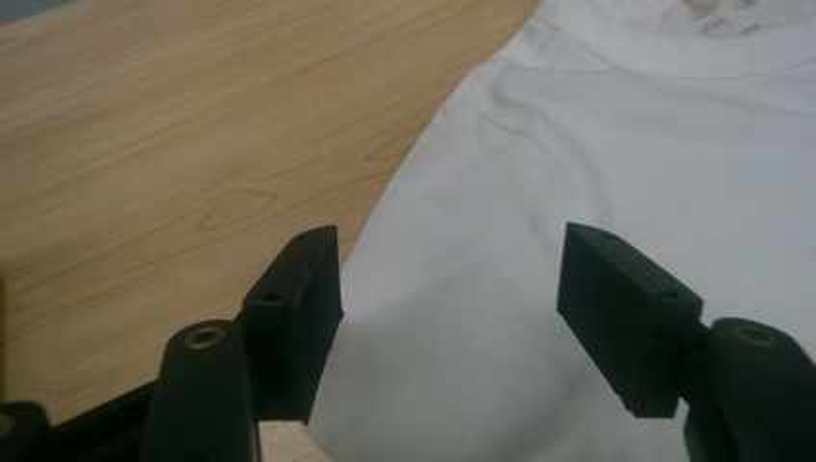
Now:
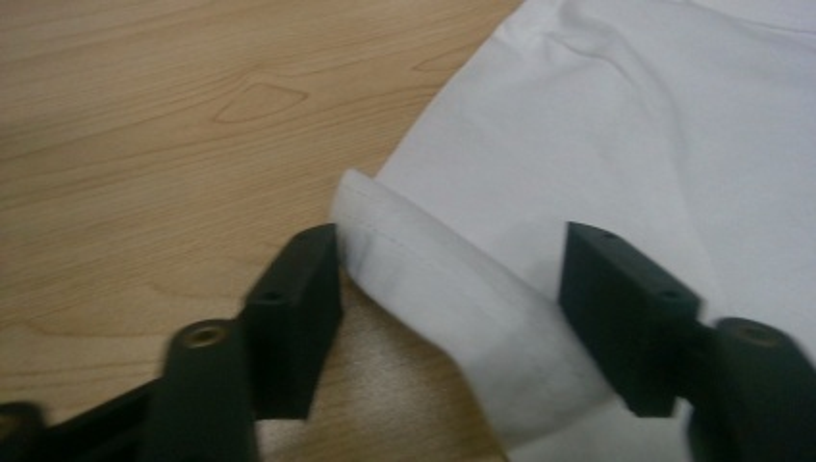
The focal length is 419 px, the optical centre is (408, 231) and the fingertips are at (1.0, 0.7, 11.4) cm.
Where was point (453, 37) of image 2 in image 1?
[400, 123]
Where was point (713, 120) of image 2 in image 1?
[628, 182]
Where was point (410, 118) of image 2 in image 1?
[368, 206]
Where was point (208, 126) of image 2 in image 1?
[196, 234]
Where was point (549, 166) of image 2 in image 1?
[485, 242]
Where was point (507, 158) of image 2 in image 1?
[449, 237]
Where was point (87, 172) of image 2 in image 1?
[101, 287]
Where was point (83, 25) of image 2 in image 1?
[90, 152]
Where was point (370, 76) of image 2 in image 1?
[330, 170]
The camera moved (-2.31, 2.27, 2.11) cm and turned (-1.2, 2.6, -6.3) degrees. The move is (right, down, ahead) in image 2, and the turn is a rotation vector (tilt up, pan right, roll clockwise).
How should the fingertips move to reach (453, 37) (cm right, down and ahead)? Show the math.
Match in image 1: (400, 123)
Lens distortion: small
With the camera's turn undone = (400, 123) rotated by (1.2, -2.6, 6.3) degrees = (393, 112)
Parallax in y = 112 - 37 = 75 px
Pixels from centre = 112 - 231 = -119 px
Depth = (focal length × move down - pixels from centre × move ahead) / parallax = (419 × 2.27 - (-119) × 2.11) / 75 = (951.13 - (-251.09)) / 75 = 1202.22 / 75 = 16.0 cm
Right of the camera = (x - centre x) × depth / focal length = (453 - 408) × 16.0 / 419 = 1.7 cm
Down from the camera = (y - centre y) × depth / focal length = (37 - 231) × 16.0 / 419 = -7.4 cm
From the fingertips = (right, down, depth) - fingertips = (1.7, -7.4, 16.0) - (1.0, 0.7, 11.4) = (0.7, -8.1, 4.6) cm
Would closing now pinch that exact spot? no
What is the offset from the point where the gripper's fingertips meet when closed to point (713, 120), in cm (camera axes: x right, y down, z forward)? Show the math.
Match in image 1: (628, 182)
Lens distortion: small
With the camera's turn undone = (628, 182) rotated by (1.2, -2.6, 6.3) degrees = (609, 197)
Parallax in x = 609 - 713 = -104 px
Pixels from centre = 609 - 408 = 201 px
Depth = (focal length × move right - pixels from centre × move ahead) / parallax = (419 × (-2.31) - 201 × 2.11) / (-104) = (-967.89 - 424.11) / (-104) = -1392 / (-104) = 13.4 cm
Right of the camera = (x - centre x) × depth / focal length = (713 - 408) × 13.4 / 419 = 9.8 cm
Down from the camera = (y - centre y) × depth / focal length = (120 - 231) × 13.4 / 419 = -3.5 cm
From the fingertips = (right, down, depth) - fingertips = (9.8, -3.5, 13.4) - (1.0, 0.7, 11.4) = (8.8, -4.2, 2.0) cm
Would closing now pinch that exact spot? no
